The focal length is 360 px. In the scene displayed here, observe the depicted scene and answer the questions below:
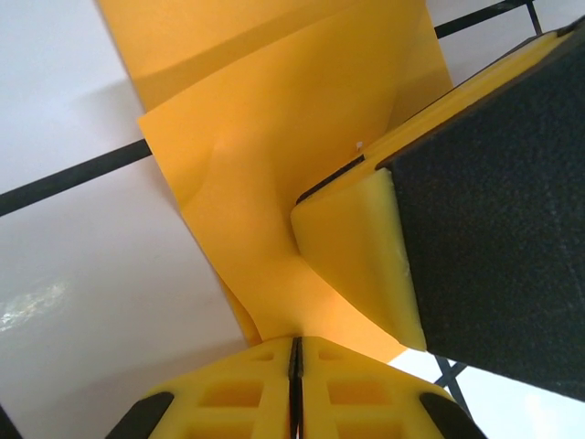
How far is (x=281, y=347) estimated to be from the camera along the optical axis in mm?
82

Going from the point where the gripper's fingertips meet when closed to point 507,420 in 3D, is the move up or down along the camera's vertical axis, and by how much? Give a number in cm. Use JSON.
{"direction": "down", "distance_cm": 3.5}

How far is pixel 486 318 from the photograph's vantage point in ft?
0.187

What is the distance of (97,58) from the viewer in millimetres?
79

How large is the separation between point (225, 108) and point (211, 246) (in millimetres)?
34

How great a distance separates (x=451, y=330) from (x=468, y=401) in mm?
78

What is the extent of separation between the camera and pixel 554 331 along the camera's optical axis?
53mm

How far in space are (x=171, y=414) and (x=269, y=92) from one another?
0.074 metres

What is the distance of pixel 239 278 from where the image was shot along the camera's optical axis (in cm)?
9.0

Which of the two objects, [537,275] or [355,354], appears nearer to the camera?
[537,275]

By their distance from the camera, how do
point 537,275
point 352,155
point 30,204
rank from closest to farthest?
1. point 537,275
2. point 30,204
3. point 352,155

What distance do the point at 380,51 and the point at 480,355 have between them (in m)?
0.086

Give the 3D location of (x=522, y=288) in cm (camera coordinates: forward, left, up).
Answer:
(5.3, -3.4, -1.0)

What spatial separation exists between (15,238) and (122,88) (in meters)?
0.039

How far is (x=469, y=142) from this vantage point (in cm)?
4.9

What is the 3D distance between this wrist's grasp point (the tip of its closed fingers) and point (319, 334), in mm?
8

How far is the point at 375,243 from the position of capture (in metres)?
0.062

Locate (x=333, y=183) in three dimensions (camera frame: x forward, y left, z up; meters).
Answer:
(0.080, -0.009, 0.008)

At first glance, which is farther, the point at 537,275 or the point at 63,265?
the point at 63,265

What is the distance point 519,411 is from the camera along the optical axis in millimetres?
128

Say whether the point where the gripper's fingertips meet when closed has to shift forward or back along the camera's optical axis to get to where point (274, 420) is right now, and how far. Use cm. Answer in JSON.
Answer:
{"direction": "back", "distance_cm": 3.9}

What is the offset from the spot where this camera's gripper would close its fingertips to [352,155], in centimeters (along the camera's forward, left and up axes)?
(0.9, -1.6, 5.3)

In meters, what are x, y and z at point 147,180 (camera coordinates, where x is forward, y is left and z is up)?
(0.082, 0.033, 0.009)

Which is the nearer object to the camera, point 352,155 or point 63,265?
point 63,265

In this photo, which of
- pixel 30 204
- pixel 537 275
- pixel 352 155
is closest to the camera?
pixel 537 275

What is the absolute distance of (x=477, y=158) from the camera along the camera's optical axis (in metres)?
0.050

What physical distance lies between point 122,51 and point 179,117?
1.9 centimetres
